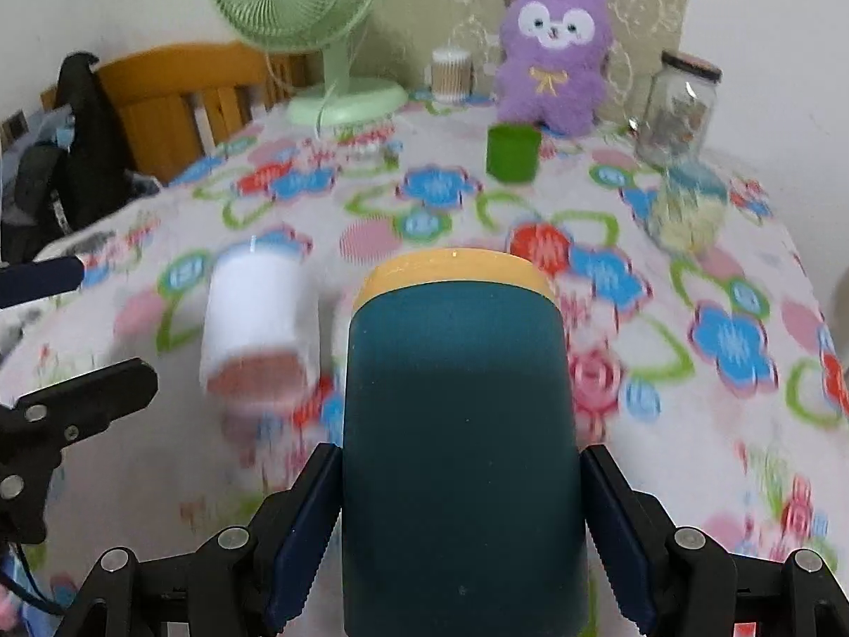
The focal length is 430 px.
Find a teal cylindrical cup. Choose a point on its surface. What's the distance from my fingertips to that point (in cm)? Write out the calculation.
Where the fingertips would meet: pixel (465, 460), depth ≈ 12.9 cm
Teal cylindrical cup: pixel (463, 491), depth ≈ 8.8 cm
Ahead = object depth - fingertip depth = 8.8 - 12.9 = -4.1 cm
Right of the fingertips ≈ -0.1 cm
Down from the fingertips ≈ -0.5 cm
Total distance = sqrt(ahead^2 + right^2 + down^2) = sqrt((-4.1)^2 + (-0.1)^2 + (-0.5)^2) = 4.1 cm
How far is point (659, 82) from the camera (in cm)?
37.8
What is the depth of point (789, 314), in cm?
29.7
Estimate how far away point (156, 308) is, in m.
0.274
